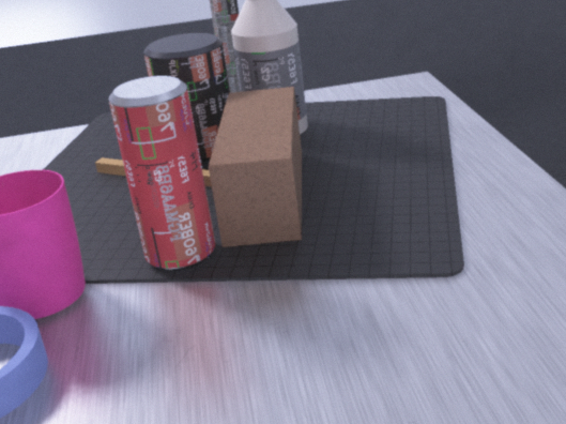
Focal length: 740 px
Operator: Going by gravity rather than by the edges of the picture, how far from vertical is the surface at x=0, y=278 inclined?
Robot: 4 degrees
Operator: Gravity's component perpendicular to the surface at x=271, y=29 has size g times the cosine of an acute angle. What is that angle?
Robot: 58 degrees
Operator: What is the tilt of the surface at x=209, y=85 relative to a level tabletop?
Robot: 90 degrees
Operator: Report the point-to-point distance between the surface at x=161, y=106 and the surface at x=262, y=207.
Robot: 11.3 cm
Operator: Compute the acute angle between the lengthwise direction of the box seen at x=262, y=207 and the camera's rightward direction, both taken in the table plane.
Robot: 89 degrees
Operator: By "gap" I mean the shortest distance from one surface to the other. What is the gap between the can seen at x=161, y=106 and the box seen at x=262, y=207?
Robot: 0.5 cm
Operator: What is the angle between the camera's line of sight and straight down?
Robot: 62 degrees
